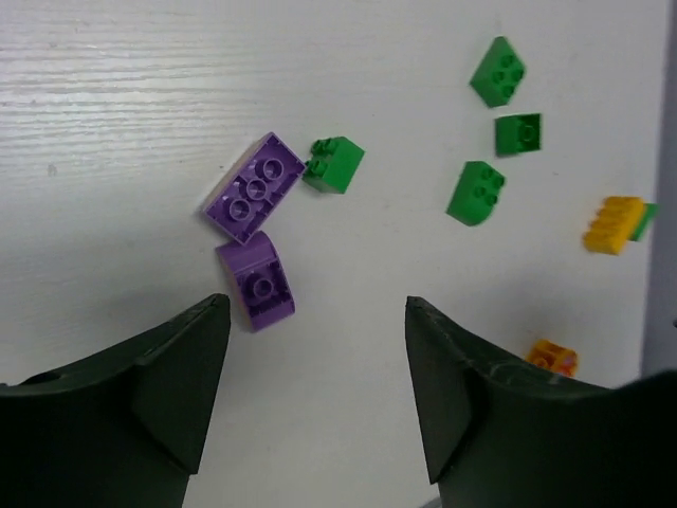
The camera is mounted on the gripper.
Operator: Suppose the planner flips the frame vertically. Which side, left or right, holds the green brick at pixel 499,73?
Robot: right
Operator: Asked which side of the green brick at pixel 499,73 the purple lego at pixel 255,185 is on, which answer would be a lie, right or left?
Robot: right
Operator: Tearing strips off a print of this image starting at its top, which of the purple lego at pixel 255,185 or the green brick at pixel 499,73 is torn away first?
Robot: the green brick
